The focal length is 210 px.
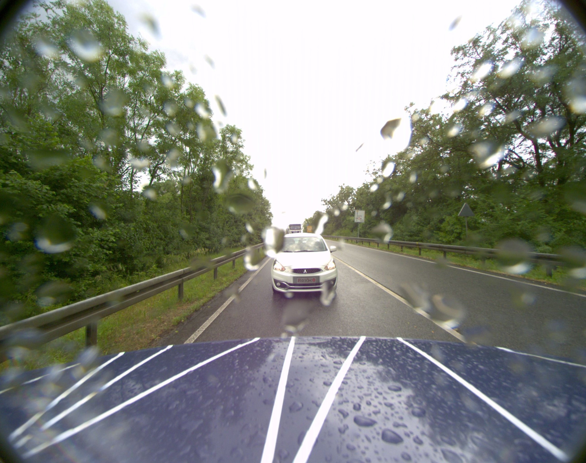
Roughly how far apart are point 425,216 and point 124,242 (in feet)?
62.0

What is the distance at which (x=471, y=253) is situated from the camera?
27.1 feet

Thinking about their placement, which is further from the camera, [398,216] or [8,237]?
[398,216]

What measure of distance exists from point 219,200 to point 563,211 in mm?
20042

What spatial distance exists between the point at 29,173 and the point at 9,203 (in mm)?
1229

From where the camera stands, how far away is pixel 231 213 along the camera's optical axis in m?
21.2

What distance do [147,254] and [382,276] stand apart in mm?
9135

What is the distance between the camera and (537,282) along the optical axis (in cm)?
592

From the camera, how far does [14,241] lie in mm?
4386

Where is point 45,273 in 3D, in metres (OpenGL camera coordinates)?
(-5.81, -0.92, -4.80)

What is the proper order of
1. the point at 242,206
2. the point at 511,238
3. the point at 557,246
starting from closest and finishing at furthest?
the point at 557,246 < the point at 511,238 < the point at 242,206

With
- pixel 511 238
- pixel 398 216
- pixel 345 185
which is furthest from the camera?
pixel 345 185

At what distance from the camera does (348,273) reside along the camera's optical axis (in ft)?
26.1

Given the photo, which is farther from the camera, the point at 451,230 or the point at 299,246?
the point at 451,230

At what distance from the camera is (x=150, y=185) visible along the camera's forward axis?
374 inches

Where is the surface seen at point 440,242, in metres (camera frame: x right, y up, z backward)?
(9.89, -0.56, -13.94)

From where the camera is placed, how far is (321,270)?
15.8 feet

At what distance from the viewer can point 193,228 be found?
12483mm

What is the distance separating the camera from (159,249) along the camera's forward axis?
8.70 m

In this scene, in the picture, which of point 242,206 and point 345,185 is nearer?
point 242,206

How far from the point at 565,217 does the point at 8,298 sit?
19041mm

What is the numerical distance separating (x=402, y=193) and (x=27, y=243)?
23.1 m

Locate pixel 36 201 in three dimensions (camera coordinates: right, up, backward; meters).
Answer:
(-5.67, 0.71, -4.53)
